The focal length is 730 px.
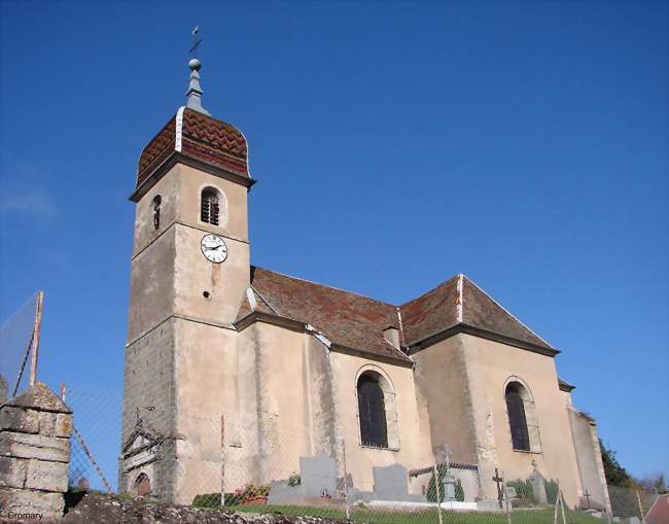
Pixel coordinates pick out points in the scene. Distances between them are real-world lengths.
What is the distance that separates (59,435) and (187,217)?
1641cm

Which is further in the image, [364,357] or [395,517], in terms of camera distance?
[364,357]

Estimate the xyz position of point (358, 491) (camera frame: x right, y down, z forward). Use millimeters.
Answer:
(651, 6178, 19562)

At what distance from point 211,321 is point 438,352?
26.6 feet

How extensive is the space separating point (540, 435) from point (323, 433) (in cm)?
860

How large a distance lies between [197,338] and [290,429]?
13.4ft

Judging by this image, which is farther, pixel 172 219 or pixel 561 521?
pixel 172 219

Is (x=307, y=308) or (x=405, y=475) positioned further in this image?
(x=307, y=308)

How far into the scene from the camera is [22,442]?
326 inches

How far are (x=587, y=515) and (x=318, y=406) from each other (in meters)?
8.97

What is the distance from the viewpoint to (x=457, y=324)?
25.1 m

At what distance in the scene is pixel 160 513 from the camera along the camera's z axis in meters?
9.12

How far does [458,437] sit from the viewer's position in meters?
24.3

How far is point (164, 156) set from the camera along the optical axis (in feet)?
84.8

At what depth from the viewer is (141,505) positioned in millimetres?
9141

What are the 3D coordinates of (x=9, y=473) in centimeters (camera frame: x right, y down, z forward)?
(-360, 234, 805)

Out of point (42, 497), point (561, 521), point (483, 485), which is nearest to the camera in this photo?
point (42, 497)

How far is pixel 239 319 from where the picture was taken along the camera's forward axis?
23688 mm

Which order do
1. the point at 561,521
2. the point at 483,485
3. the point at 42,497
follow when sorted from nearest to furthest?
1. the point at 42,497
2. the point at 561,521
3. the point at 483,485

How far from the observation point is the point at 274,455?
832 inches

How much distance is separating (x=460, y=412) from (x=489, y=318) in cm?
426

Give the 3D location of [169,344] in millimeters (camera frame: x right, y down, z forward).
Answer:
(-5050, 2517, 22219)

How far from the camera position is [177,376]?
70.9 ft
